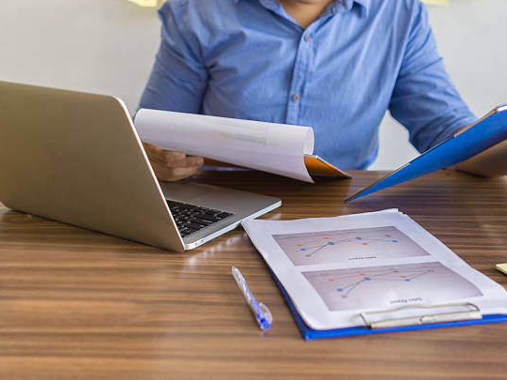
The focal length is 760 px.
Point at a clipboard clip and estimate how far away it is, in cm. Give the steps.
Pixel: (422, 319)
Endpoints: (363, 320), (481, 311)
Span in the image = sqrt((481 - 363)^2 + (320 - 311)^2) = 118 px
True span ≈ 10.7 cm
Distance = focal length * true span / span in the image = 760 * 10.7 / 118 = 68.9 cm
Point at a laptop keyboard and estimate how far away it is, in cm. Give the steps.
Pixel: (193, 217)
Endpoints: (172, 215), (230, 215)
Span in the image = 230 - 172 = 58 px
True span ≈ 7.2 cm
Distance = focal length * true span / span in the image = 760 * 7.2 / 58 = 94.3 cm
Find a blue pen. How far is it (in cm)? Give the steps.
Pixel: (252, 301)
Endpoints: (232, 266), (268, 327)
Span in the image = sqrt((268 - 232)^2 + (327 - 266)^2) = 71 px
True span ≈ 6.6 cm
Distance = focal length * true span / span in the image = 760 * 6.6 / 71 = 70.6 cm
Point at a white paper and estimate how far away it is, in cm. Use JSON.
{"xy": [370, 269], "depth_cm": 78.5}
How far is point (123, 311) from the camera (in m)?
0.710
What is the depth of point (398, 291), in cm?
73.5
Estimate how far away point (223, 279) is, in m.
0.777
